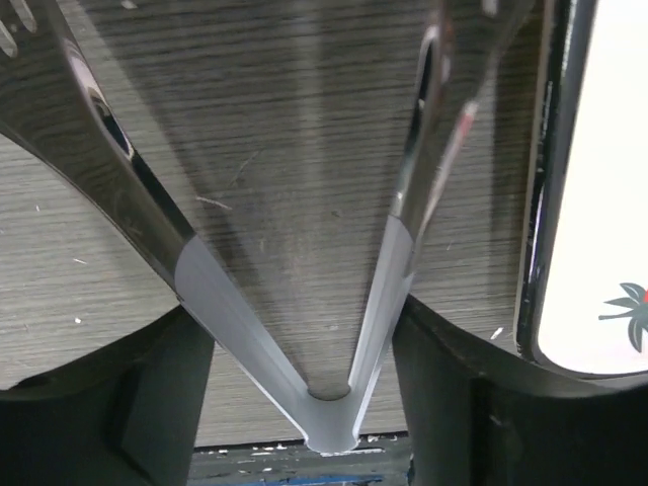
From the look of it, the surface at (540,190) is 11.4 centimetres from the camera.
From the look of it, the surface at (552,225) is 11.8 centimetres from the camera.
From the look of it, the surface at (362,143) is 10.9 centimetres from the camera.
From the look of it, the surface at (424,96) is 10.1 centimetres from the camera.
